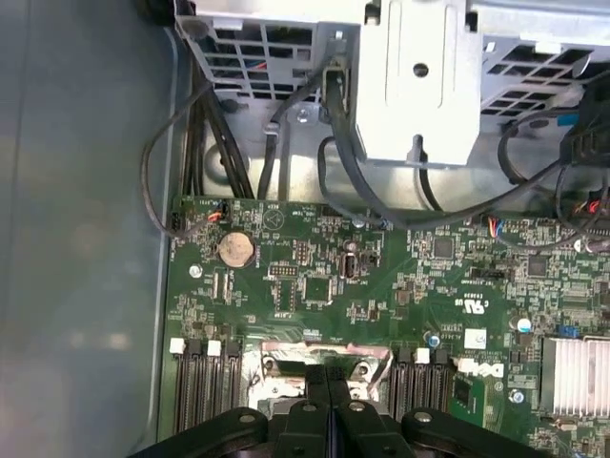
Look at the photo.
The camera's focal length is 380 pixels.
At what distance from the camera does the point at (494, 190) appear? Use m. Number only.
0.240
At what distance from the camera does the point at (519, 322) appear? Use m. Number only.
0.217
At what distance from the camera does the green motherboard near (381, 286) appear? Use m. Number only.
0.224
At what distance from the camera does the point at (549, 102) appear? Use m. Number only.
0.207
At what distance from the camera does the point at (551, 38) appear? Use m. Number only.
0.150
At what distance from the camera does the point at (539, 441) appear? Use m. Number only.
0.223
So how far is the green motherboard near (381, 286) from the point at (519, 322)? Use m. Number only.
0.082
